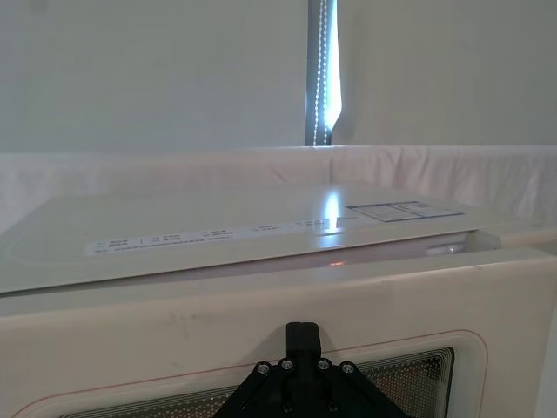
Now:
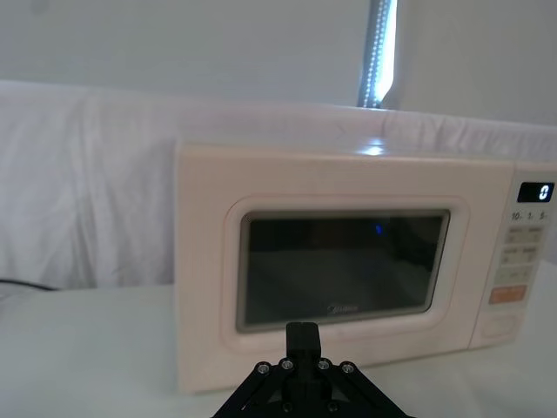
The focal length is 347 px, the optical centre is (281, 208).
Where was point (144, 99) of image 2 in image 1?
[9, 166]
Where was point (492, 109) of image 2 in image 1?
[453, 128]
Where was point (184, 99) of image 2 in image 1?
[67, 161]
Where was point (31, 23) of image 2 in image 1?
out of view
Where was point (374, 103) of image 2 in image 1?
[325, 133]
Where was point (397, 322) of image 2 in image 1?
out of view
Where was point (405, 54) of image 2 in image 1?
[352, 76]
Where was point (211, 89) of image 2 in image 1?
[129, 134]
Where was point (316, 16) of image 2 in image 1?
[246, 41]
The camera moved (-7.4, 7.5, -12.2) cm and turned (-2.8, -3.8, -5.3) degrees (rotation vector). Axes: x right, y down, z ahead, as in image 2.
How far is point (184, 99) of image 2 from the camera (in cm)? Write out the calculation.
In image 1: (67, 161)
Lens distortion: small
Without the rotation = (67, 161) rotated by (2.8, 3.8, 5.3) degrees = (102, 128)
Disparity in x = 102 - 184 = -82 px
Pixels from centre = 102 - 281 = -179 px
Depth = (focal length × move right - pixels from centre × move ahead) / disparity = (347 × (-7.4) - (-179) × (-12.2)) / (-82) = (-2567.8 - 2183.8) / (-82) = -4751.6 / (-82) = 57.9 cm
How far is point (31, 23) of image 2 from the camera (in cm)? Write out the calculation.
In image 1: out of view, so can't triangulate
Estimated depth ≈ 68.6 cm
